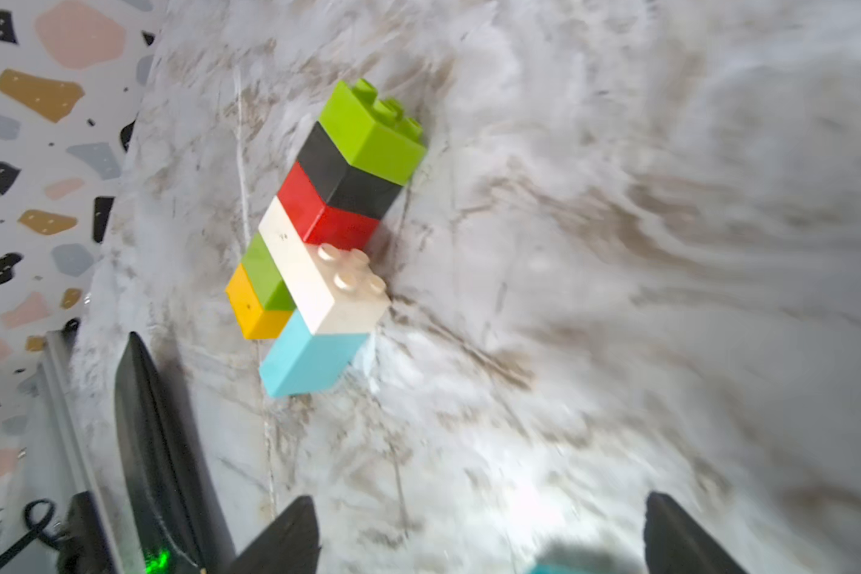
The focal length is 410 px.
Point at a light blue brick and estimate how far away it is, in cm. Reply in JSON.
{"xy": [304, 364], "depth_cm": 17.7}
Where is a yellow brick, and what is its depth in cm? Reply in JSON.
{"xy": [263, 323], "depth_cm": 19.0}
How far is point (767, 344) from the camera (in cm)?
11.4
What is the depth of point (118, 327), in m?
0.362
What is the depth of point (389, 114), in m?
0.168
